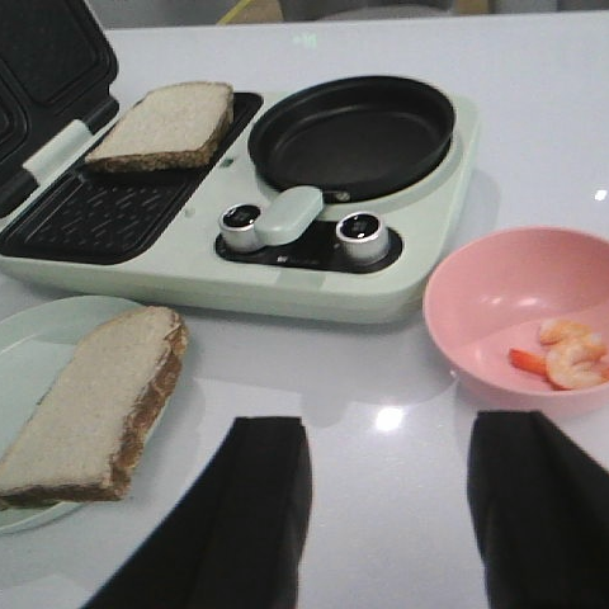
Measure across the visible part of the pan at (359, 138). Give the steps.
Physical size: about 15.7 cm
Edge pixels: (253, 159), (454, 119)
Size in the image = sqrt((454 - 253)^2 + (159 - 119)^2) = 205 px
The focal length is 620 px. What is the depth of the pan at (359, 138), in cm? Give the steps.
Distance = focal length * physical size / size in the image = 620 * 15.7 / 205 = 47.5 cm
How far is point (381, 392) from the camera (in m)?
0.397
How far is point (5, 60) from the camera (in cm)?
51.5
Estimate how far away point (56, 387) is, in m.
0.404
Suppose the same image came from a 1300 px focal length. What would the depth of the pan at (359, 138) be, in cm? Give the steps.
Distance = focal length * physical size / size in the image = 1300 * 15.7 / 205 = 99.6 cm
